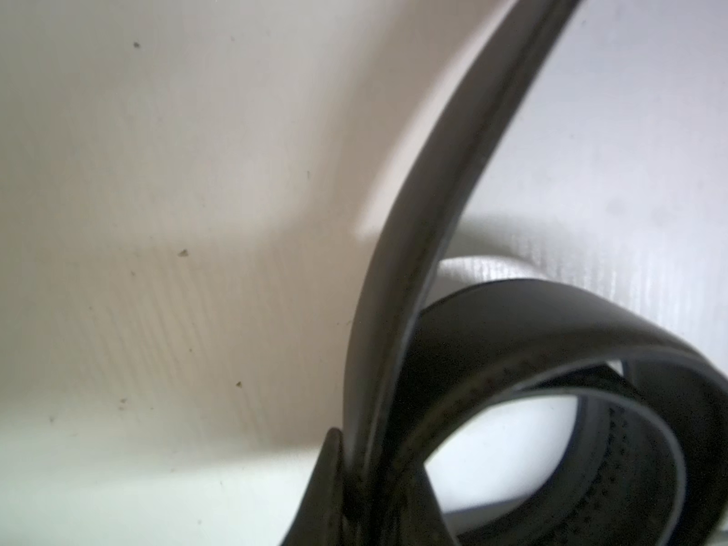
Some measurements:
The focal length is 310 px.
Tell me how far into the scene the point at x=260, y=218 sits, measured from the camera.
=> 4 inches
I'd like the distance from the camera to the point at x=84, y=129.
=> 3 inches
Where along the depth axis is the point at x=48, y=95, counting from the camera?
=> 3 inches
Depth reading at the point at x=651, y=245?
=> 4 inches
